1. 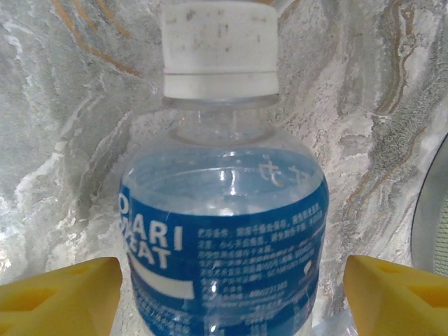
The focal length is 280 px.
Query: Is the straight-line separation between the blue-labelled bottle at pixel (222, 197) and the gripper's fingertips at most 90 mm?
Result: yes
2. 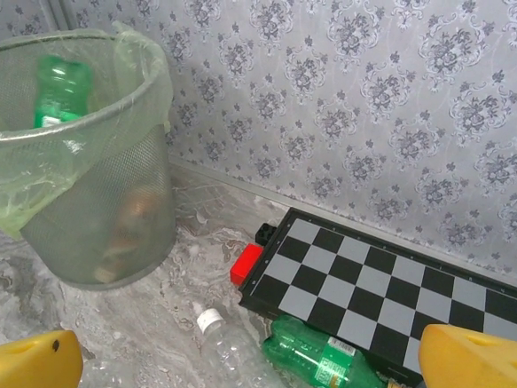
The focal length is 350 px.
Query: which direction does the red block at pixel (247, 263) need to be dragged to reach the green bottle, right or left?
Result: right
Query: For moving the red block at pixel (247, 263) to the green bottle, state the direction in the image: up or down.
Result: down
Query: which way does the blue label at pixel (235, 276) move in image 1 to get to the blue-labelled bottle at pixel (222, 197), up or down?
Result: up
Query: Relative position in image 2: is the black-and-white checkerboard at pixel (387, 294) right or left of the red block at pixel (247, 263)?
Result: right
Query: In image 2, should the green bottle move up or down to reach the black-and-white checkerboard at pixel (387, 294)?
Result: up
